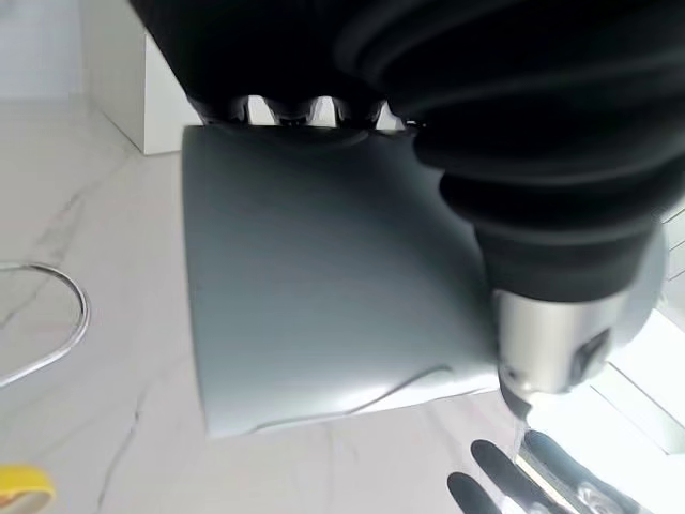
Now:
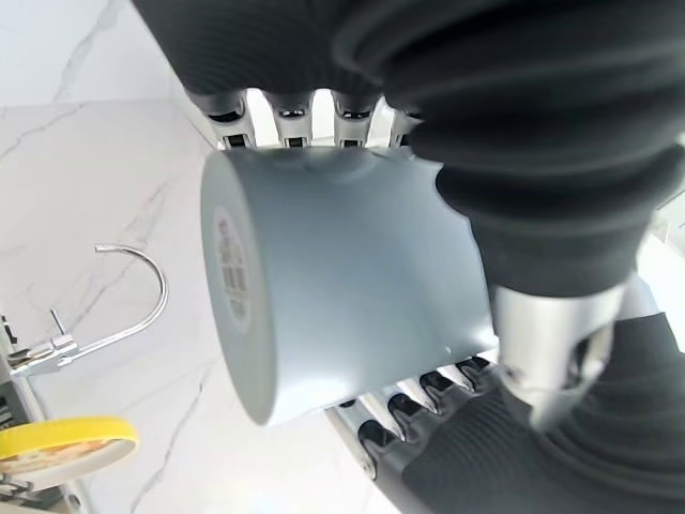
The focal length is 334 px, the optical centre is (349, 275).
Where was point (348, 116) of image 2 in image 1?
on the gripper
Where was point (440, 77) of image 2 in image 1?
on the gripper
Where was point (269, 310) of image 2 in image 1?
moved
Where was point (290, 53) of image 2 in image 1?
on the gripper
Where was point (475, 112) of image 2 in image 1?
on the gripper
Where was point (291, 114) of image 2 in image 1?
on the gripper
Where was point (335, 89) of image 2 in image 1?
on the gripper
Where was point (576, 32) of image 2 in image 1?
on the gripper
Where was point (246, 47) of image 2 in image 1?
on the gripper
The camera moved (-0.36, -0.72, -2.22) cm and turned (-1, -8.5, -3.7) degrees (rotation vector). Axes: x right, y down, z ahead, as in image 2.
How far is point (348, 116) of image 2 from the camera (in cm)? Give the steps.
Match in image 1: it moves with the camera, so can't triangulate
Depth ≈ 12.1 cm
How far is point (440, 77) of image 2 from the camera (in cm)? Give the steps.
Match in image 1: it moves with the camera, so can't triangulate
Depth ≈ 5.1 cm
